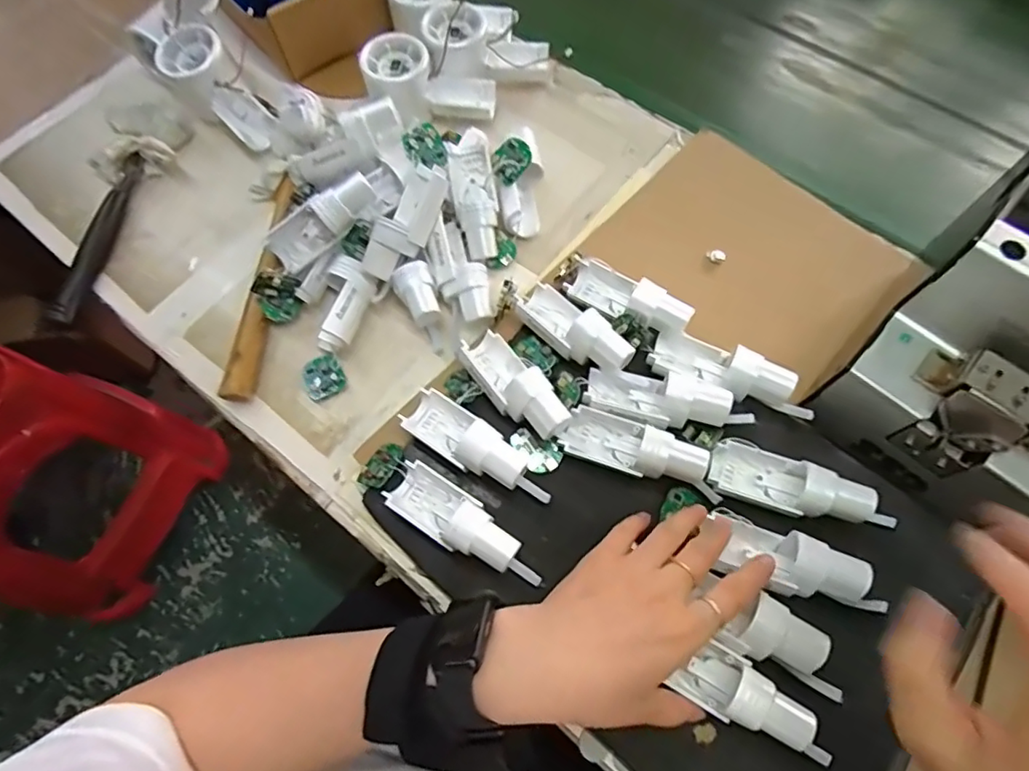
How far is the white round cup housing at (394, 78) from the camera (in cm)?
50.2
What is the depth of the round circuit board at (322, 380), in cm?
42.5
